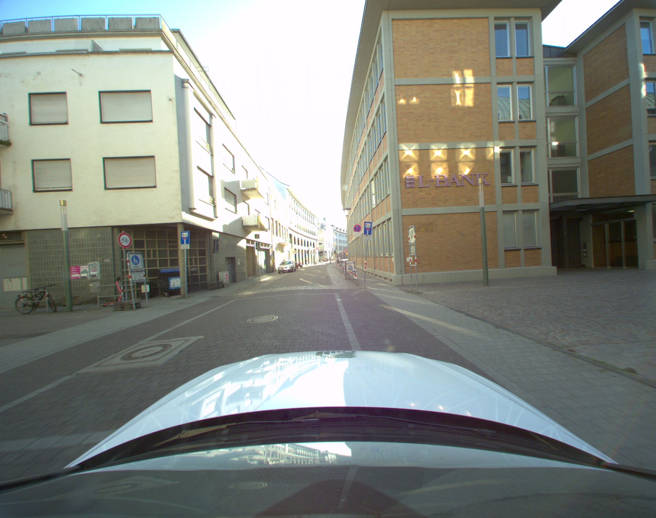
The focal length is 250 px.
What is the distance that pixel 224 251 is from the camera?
16.9 m

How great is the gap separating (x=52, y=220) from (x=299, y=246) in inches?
1900

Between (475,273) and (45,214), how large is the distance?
2084 centimetres

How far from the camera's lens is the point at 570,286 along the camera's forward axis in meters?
8.80

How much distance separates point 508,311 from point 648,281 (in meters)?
7.65

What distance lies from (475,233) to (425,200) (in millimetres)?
3077

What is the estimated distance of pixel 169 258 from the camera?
1351 centimetres

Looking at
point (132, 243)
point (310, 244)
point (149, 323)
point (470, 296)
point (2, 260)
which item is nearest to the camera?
point (149, 323)

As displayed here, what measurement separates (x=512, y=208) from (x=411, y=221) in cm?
520

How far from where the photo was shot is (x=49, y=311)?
32.8ft

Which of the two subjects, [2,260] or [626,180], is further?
[626,180]

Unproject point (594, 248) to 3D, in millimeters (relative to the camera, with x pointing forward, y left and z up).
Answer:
(15238, -16289, 555)

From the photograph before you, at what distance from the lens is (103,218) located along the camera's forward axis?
11651mm

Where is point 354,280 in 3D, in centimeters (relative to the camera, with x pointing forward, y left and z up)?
(1585, -144, -147)

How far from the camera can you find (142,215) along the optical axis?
38.4 feet

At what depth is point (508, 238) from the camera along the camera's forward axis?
12588mm

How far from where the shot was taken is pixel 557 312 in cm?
560

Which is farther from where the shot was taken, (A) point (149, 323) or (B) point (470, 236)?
(B) point (470, 236)

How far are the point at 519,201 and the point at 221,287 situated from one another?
17.3 m

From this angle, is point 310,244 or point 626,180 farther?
point 310,244

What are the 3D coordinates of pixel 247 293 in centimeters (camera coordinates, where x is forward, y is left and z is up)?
(1205, 417, -174)

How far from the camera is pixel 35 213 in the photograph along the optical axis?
11.6 m

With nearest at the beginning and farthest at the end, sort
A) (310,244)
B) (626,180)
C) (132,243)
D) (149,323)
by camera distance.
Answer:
1. (149,323)
2. (132,243)
3. (626,180)
4. (310,244)
